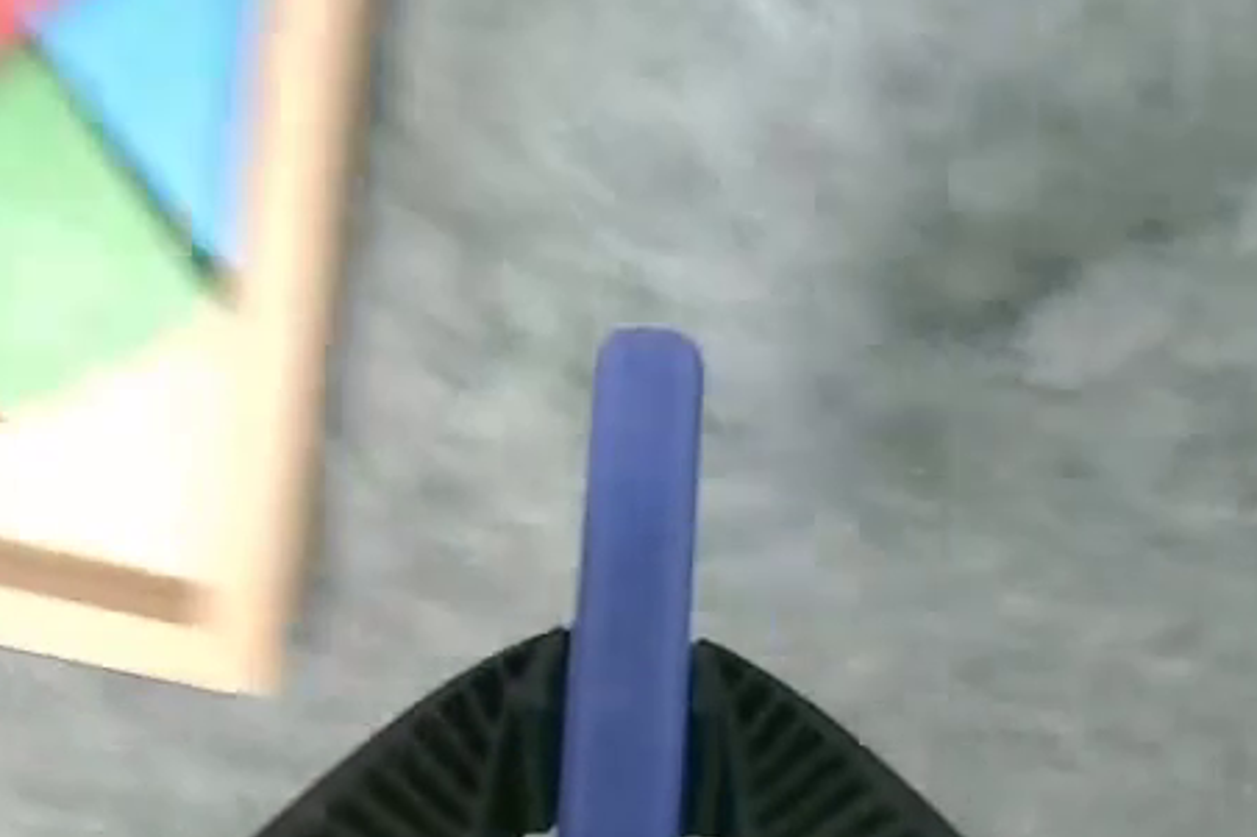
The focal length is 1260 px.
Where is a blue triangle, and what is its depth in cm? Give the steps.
Position in the image: (154, 34)
Opposite edges: (38, 38), (251, 62)
Size in pixels = sqrt((251 - 38)^2 + (62 - 38)^2) = 214 px
Physical size: about 2.5 cm
Depth = focal length * physical size / size in pixels = 1260 * 2.5 / 214 = 14.7 cm
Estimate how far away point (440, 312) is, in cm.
17.3
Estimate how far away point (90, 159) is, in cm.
15.6
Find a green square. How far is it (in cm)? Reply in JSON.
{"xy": [34, 262], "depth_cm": 16.2}
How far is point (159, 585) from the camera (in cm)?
18.4
